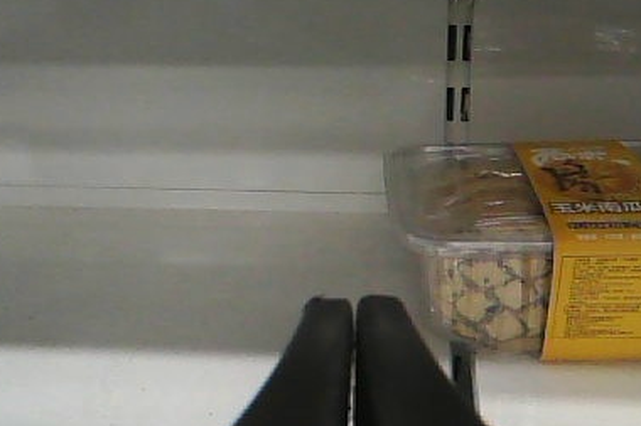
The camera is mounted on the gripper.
Prompt: Looking at this photo, which direction (right or left) should the gripper shift to avoid the yellow label at (624, 236)?
Response: left

Prompt: Say the robot moves its gripper 200 millimetres forward in the direction it's pointing. Would the fingertips end up short of where they'd be level with the yellow label at (624, 236)?
Response: Yes

